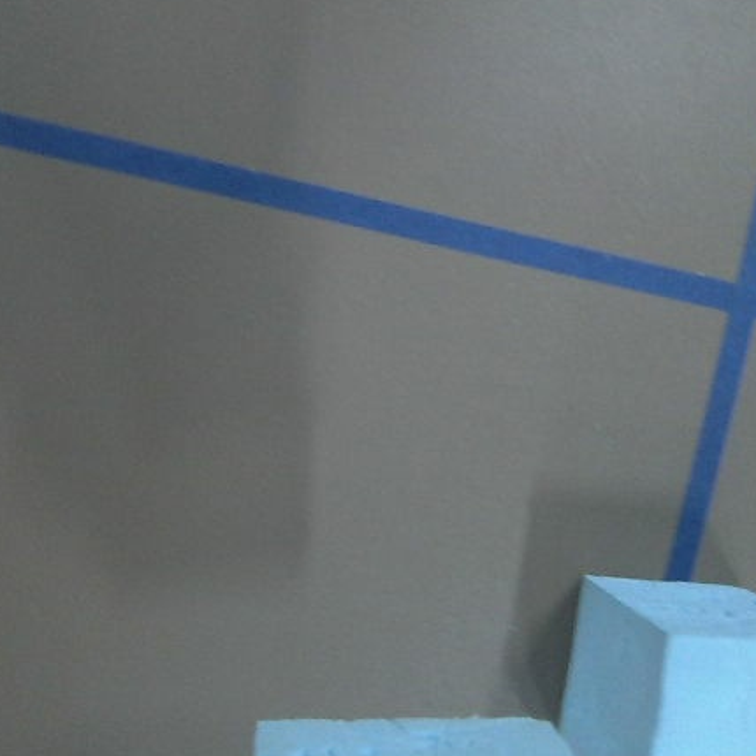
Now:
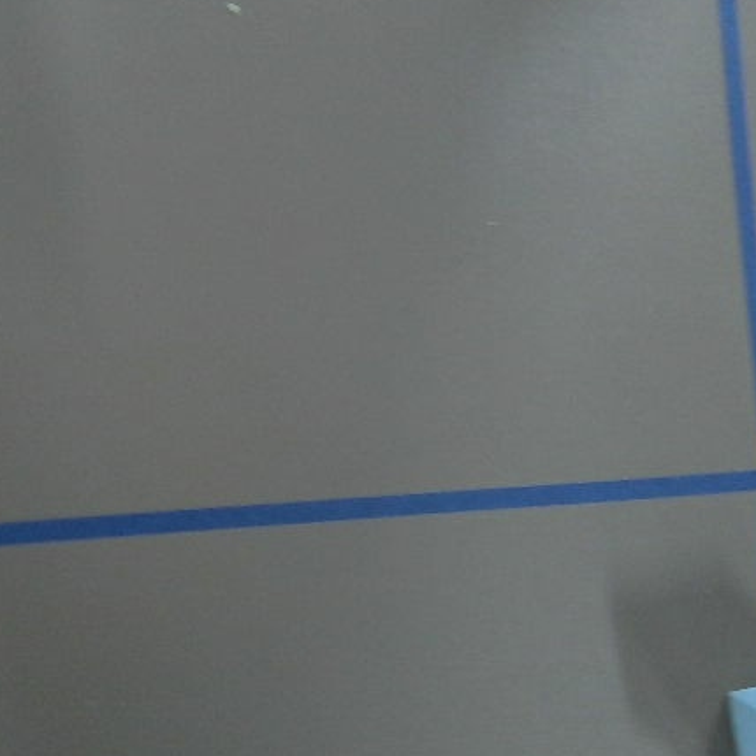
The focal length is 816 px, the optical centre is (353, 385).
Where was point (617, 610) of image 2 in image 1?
[464, 410]
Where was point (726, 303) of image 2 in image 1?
[746, 26]
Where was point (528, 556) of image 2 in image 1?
[357, 292]
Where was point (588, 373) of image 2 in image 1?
[519, 58]
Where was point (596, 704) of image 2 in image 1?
[397, 531]
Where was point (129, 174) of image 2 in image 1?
out of view
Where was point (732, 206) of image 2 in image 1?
out of view
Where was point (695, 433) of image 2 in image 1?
[647, 195]
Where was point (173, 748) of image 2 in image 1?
out of view
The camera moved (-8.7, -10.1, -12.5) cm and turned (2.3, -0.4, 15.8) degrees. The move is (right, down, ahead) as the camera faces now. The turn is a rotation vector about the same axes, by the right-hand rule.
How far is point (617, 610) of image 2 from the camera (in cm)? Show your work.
Match in image 1: (464, 410)
Lens distortion: small
With the camera's turn undone = (464, 410) rotated by (-2.3, 0.4, -15.8) degrees = (477, 410)
Parallax in y = 410 - 610 = -200 px
Pixels from centre = 410 - 385 = 25 px
Depth = (focal length * move down - pixels from centre * move ahead) / parallax = (816 * (-10.1) - 25 * (-12.5)) / (-200) = (-8241.6 - (-312.5)) / (-200) = -7929.1 / (-200) = 39.6 cm
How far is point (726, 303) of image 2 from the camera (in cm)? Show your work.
Match in image 1: (746, 26)
Lens distortion: small
With the camera's turn undone = (746, 26) rotated by (-2.3, 0.4, -15.8) degrees = (639, -29)
Parallax in y = -29 - 303 = -332 px
Pixels from centre = -29 - 385 = -414 px
Depth = (focal length * move down - pixels from centre * move ahead) / parallax = (816 * (-10.1) - (-414) * (-12.5)) / (-332) = (-8241.6 - 5175) / (-332) = -13416.6 / (-332) = 40.4 cm
